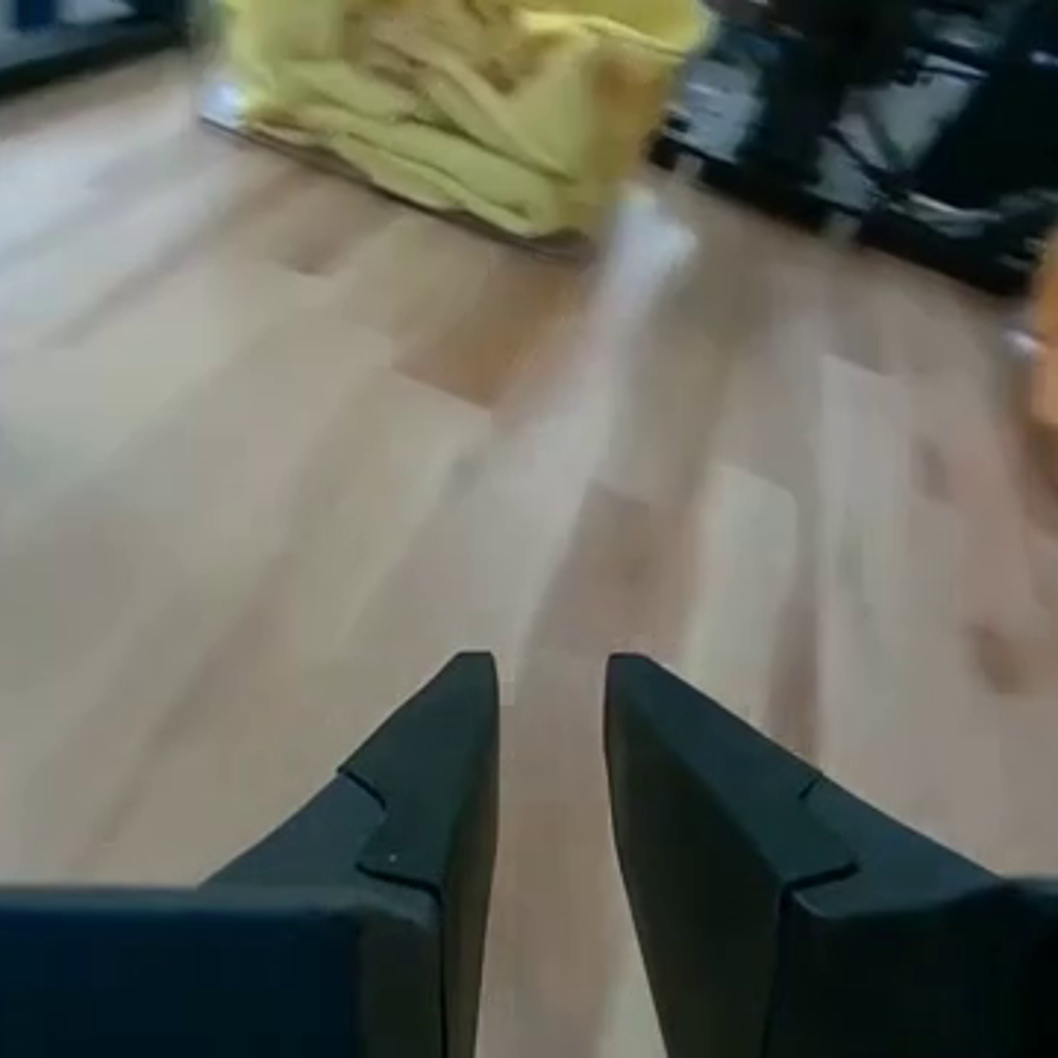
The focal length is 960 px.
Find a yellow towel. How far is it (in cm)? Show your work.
Location: (489, 101)
Opposite edges: (248, 119), (659, 119)
Span in the image = 659 - 248 = 411 px
Actual span ≈ 20.7 cm
Distance = focal length × actual span / span in the image = 960 × 20.7 / 411 = 48.4 cm
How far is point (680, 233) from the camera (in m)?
0.561
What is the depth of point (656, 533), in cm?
32.7
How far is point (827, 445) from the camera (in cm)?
40.9
